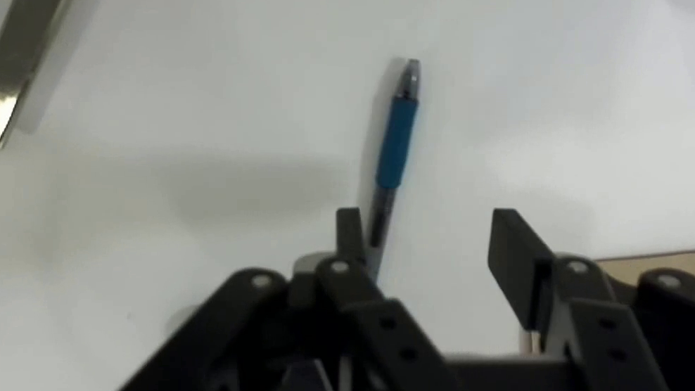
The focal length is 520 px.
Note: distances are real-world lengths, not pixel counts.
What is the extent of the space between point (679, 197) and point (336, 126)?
6.05 inches

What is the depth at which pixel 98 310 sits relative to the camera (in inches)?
10.46

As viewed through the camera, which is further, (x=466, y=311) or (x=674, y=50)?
(x=466, y=311)

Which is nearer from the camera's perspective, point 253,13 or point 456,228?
point 253,13

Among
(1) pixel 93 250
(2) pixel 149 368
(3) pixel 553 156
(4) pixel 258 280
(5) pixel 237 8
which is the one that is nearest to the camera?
(2) pixel 149 368

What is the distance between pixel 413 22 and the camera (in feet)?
0.671

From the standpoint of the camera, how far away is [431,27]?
205mm

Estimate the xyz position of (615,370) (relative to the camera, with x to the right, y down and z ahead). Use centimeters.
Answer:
(4.3, 2.8, 8.5)

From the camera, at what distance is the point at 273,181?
9.20 inches

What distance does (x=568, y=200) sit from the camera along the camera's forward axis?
23.3 cm

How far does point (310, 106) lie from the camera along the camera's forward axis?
219mm

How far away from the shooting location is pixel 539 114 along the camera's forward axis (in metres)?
0.218

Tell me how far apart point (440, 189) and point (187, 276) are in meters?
0.131

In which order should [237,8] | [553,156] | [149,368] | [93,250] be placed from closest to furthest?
1. [149,368]
2. [237,8]
3. [553,156]
4. [93,250]

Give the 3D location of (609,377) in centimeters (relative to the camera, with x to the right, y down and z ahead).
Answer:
(4.1, 2.8, 8.3)

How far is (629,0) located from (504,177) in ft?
0.272

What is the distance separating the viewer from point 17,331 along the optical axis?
0.273 m

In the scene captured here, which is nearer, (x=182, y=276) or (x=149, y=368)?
(x=149, y=368)

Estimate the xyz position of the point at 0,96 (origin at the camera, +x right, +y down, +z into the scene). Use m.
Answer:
(-0.145, -0.041, 0.211)

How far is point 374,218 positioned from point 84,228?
0.140 metres

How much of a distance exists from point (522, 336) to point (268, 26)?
7.58 inches

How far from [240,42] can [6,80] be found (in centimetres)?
9.9

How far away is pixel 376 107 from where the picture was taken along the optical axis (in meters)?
0.219
